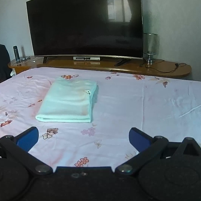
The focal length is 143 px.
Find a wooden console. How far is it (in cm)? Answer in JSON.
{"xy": [163, 70], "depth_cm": 102.7}
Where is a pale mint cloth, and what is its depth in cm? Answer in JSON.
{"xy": [68, 102], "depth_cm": 51.0}
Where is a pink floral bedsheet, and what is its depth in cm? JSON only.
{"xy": [153, 103], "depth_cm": 50.7}
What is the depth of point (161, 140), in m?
0.083
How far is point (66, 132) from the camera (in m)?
0.412
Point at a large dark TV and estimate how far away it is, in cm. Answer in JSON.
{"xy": [86, 20], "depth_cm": 113.3}
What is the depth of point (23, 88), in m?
0.712
